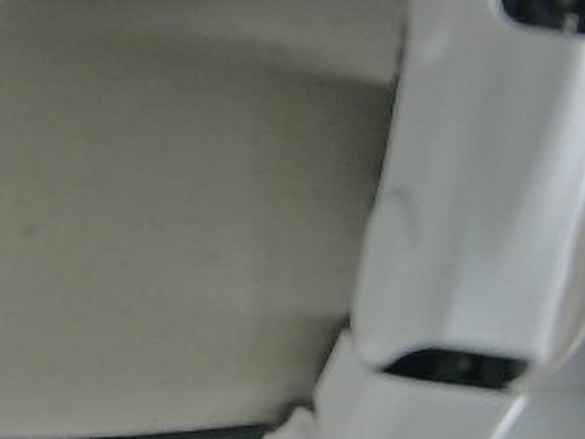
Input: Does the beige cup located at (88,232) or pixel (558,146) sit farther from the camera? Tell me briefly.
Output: Farther: the beige cup located at (88,232)
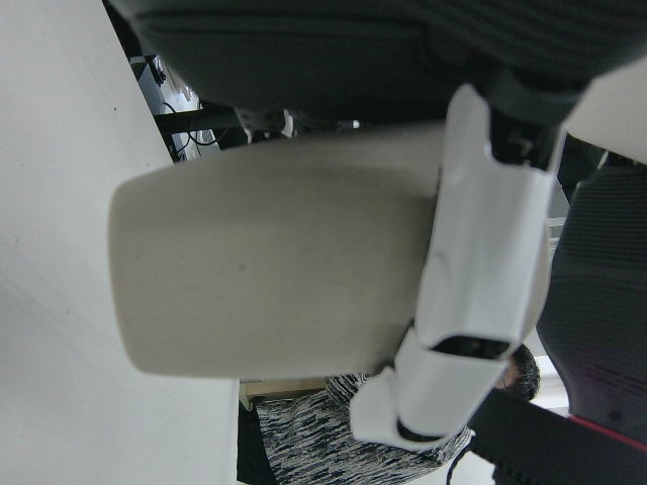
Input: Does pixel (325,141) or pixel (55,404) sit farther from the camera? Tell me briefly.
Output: Farther: pixel (55,404)
